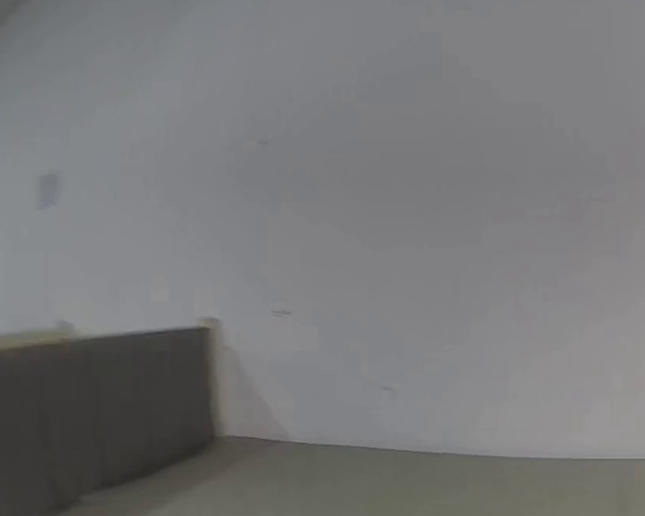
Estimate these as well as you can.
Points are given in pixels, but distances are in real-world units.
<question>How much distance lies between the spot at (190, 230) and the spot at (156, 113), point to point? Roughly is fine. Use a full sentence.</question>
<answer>The straight-line distance between the spot at (190, 230) and the spot at (156, 113) is 0.5 m.</answer>
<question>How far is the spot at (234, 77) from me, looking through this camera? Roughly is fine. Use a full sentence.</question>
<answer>The spot at (234, 77) is at a depth of 1.5 m.</answer>
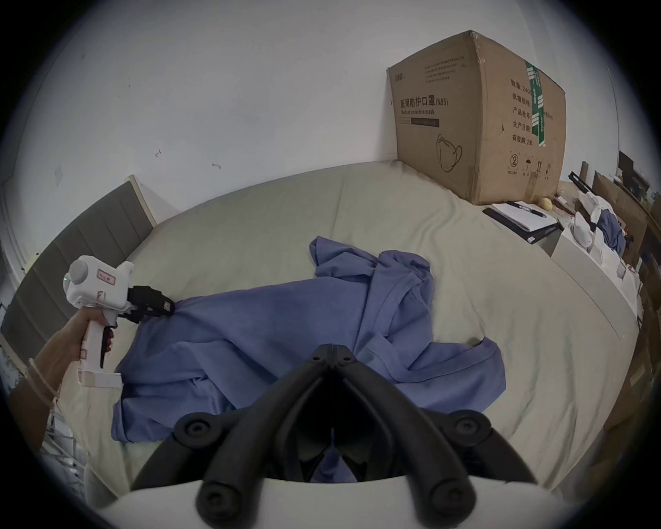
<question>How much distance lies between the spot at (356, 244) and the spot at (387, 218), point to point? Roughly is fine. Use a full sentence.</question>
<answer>The straight-line distance between the spot at (356, 244) and the spot at (387, 218) is 0.1 m.</answer>
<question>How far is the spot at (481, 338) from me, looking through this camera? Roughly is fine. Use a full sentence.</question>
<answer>The spot at (481, 338) is at a depth of 0.2 m.</answer>
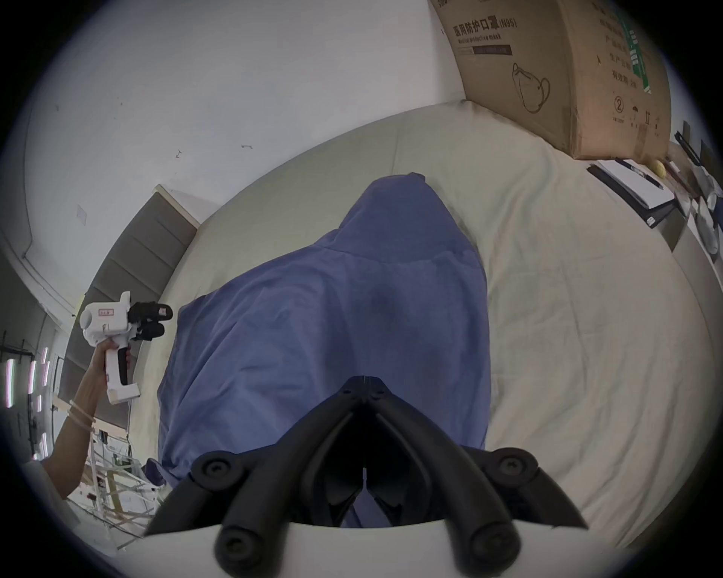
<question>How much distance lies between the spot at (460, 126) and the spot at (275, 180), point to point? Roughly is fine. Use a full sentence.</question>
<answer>The straight-line distance between the spot at (460, 126) and the spot at (275, 180) is 0.6 m.</answer>
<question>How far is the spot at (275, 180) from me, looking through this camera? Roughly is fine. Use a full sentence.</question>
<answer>The spot at (275, 180) is at a depth of 0.7 m.</answer>
